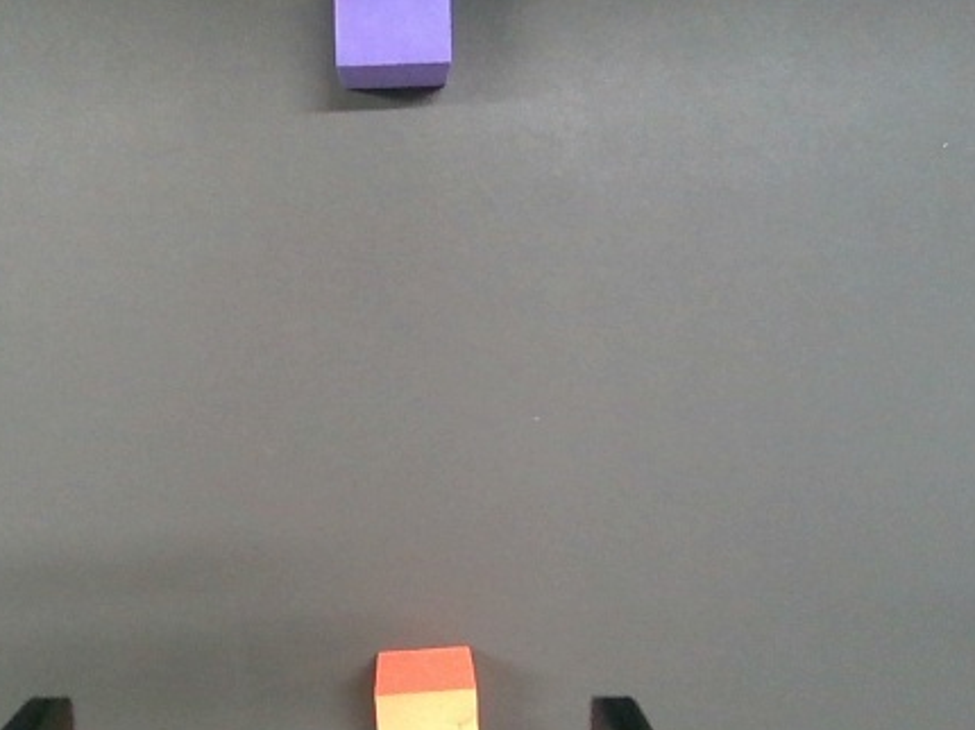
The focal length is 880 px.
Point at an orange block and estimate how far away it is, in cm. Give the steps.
Position in the image: (427, 719)
Edges: (374, 722), (478, 716)
Span in pixels = √((478 − 374)² + (722 − 716)²) = 104 px
True span ≈ 6.3 cm
Distance from the camera = focal length × true span / span in pixels = 880 × 6.3 / 104 = 53.3 cm
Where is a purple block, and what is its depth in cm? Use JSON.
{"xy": [393, 14], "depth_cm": 45.9}
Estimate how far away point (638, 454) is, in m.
0.552
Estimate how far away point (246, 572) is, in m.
0.575
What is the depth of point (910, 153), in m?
0.516
